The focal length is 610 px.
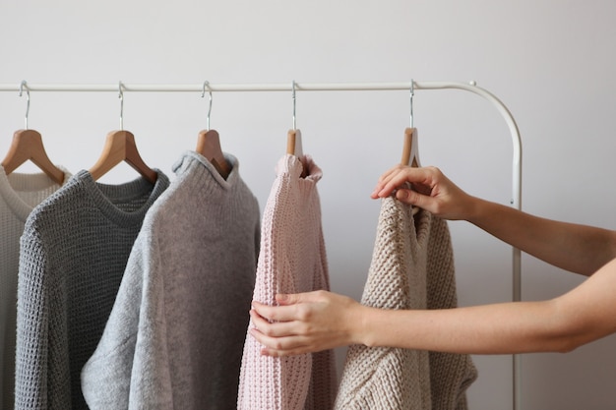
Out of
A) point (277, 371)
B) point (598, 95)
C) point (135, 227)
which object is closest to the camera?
point (277, 371)

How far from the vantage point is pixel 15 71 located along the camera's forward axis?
149 cm

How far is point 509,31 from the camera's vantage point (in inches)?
54.3

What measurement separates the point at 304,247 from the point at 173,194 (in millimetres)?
232

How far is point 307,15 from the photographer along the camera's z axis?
4.62ft

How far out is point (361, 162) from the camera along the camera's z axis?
1.42 metres

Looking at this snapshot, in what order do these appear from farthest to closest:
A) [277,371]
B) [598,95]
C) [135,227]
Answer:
[598,95] → [135,227] → [277,371]

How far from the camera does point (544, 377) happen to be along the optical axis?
4.66 feet

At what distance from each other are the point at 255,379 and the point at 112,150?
469 millimetres

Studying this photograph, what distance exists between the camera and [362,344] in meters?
0.82

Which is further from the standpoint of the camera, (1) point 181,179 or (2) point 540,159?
(2) point 540,159

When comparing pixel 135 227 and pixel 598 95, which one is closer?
pixel 135 227

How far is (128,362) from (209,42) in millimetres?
839

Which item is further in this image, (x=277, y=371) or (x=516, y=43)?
(x=516, y=43)

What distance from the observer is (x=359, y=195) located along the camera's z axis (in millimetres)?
1434

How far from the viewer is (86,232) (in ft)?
3.10

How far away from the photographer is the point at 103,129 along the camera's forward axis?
150 cm

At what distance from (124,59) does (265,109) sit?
1.19ft

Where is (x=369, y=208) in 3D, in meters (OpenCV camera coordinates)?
(0.14, 0.01, 1.44)

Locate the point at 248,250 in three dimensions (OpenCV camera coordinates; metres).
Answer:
(-0.11, 0.08, 1.13)

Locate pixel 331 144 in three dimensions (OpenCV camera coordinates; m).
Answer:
(0.05, -0.14, 1.43)

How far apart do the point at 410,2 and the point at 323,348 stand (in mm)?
891

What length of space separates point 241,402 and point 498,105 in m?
0.68
